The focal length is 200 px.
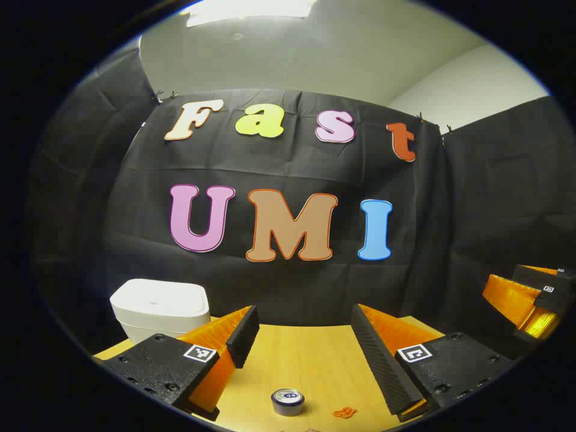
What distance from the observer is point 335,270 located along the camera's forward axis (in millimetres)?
687

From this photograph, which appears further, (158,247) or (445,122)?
(445,122)

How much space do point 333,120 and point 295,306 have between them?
94.5 centimetres

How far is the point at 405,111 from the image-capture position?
4.459 feet

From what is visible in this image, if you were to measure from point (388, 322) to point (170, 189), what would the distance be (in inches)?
35.04

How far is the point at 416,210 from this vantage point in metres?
0.643

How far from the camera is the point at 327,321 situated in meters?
0.670

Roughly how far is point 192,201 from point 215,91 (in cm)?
77.2

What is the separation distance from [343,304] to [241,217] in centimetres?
56.4

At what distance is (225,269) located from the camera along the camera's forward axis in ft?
2.251

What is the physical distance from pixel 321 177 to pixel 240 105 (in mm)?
617

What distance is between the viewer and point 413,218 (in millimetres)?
650

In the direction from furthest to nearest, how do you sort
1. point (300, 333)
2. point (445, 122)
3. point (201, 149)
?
point (445, 122) → point (201, 149) → point (300, 333)

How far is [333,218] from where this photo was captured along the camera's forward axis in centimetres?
70.5

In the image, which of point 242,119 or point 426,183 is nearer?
point 426,183

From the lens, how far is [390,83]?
1.331m

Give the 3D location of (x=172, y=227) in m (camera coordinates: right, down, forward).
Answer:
(-0.497, 0.054, 0.705)

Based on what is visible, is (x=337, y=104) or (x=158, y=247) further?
(x=337, y=104)

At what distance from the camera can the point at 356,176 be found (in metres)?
0.718

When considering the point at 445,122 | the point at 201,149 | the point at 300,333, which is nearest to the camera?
the point at 300,333

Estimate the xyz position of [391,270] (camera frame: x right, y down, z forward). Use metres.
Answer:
(0.415, 0.253, 0.660)

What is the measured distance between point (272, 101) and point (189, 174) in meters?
0.576

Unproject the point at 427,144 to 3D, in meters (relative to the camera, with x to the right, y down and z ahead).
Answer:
(0.660, -0.399, 0.672)
